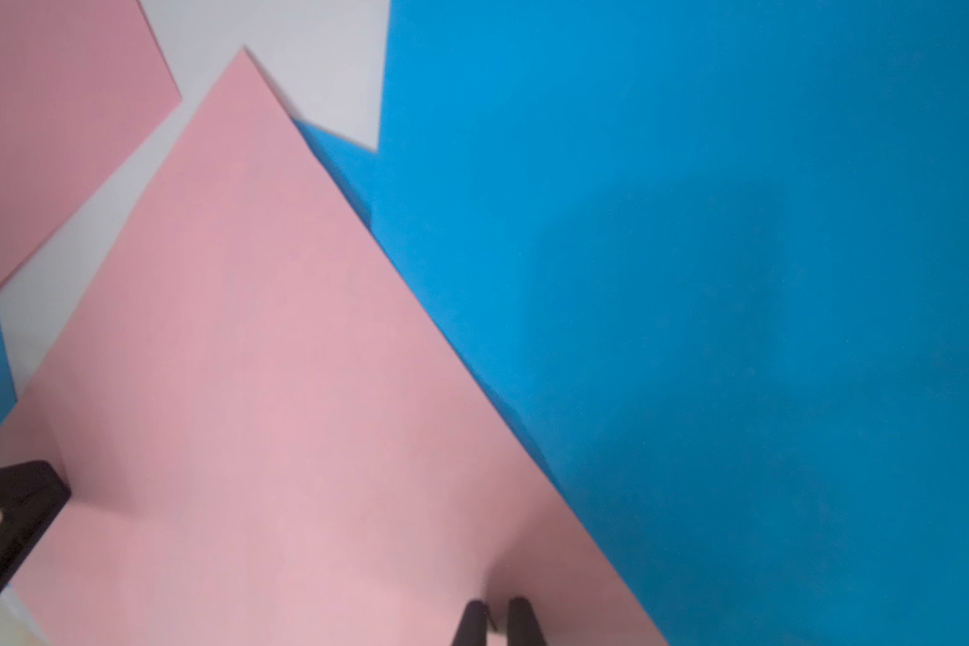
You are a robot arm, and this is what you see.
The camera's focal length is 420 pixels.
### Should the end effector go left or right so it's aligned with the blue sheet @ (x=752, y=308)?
Looks like right.

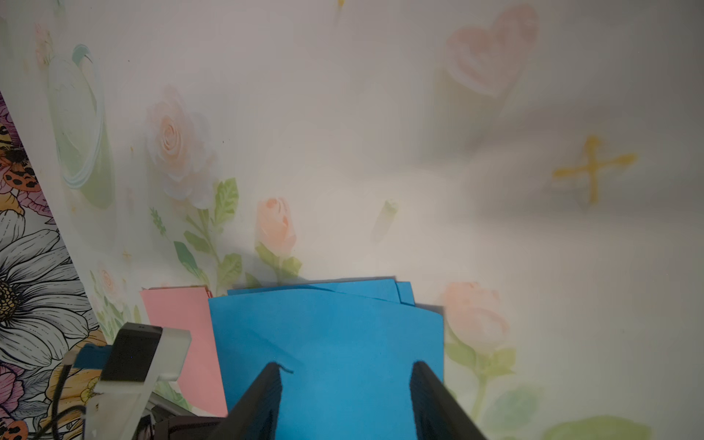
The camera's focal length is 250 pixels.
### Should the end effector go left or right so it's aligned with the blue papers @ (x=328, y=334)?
Looks like left.

